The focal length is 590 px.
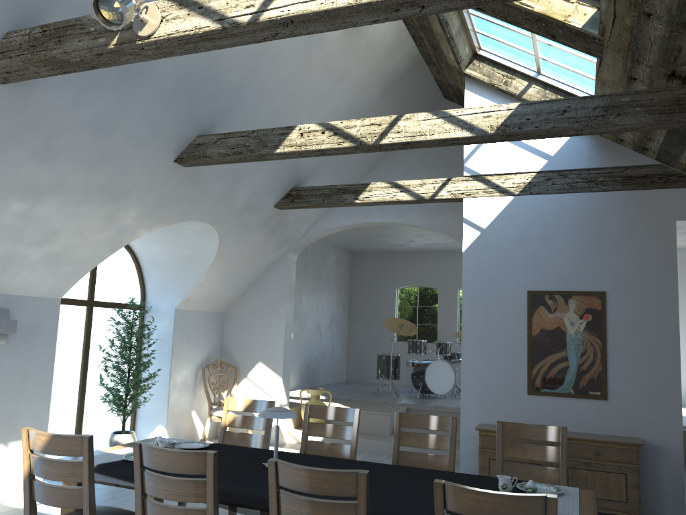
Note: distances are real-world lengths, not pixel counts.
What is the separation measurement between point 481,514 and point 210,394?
6765 mm

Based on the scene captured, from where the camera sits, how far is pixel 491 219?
6.35 metres

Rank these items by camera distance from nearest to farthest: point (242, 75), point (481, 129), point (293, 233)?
point (481, 129), point (242, 75), point (293, 233)

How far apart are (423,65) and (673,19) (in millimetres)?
3780

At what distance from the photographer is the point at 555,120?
4.32 metres

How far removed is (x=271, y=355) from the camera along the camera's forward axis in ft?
27.9

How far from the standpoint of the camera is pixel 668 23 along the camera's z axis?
3571 millimetres

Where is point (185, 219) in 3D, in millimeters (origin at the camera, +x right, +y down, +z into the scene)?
(-1695, -407, 6383)

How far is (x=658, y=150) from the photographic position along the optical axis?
5549mm

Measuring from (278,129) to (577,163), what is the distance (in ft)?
10.2

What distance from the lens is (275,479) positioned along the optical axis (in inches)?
103

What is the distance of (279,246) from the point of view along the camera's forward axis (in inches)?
328

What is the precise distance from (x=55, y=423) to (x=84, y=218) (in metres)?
2.68

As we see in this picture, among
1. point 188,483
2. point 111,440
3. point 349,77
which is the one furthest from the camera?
point 111,440

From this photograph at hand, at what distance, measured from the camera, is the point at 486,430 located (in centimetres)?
573

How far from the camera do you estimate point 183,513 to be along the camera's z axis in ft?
9.12

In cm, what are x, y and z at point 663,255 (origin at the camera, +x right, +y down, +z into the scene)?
(308, -2, 570)

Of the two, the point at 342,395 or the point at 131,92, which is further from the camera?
the point at 342,395

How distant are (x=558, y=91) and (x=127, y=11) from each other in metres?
4.63

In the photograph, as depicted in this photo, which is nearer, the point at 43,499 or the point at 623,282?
the point at 43,499

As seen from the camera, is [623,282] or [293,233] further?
[293,233]

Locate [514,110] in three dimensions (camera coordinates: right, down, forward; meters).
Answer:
(1.28, -1.09, 4.43)

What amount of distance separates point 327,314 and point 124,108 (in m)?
8.28
